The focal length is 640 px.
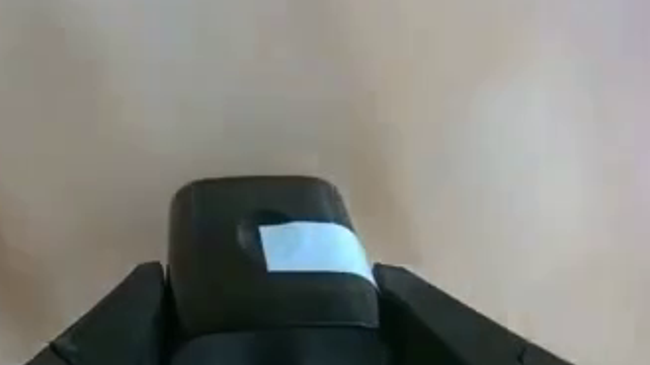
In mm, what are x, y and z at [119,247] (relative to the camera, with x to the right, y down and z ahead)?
(-42, 13, 126)

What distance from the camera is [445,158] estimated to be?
0.14 m

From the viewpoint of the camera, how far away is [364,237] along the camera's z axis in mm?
142

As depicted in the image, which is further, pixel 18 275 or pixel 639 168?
pixel 639 168

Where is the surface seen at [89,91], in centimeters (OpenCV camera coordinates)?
(-4.5, -1.8, 12.0)

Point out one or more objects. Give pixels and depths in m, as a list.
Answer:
- small black charger plug (263, 302): 0.090 m

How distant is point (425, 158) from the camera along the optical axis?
5.65 inches

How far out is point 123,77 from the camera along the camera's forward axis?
12.1cm

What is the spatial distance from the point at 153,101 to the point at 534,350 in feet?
0.27

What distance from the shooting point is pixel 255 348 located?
0.09 m

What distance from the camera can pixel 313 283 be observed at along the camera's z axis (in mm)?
94

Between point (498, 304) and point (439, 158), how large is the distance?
0.04 metres

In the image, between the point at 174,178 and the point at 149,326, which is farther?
the point at 174,178

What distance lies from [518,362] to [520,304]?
0.09 meters

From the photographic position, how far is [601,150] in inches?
6.15

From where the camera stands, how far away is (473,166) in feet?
0.48

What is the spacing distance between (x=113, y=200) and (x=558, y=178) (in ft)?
0.32

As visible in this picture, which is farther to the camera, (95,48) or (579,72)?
(579,72)
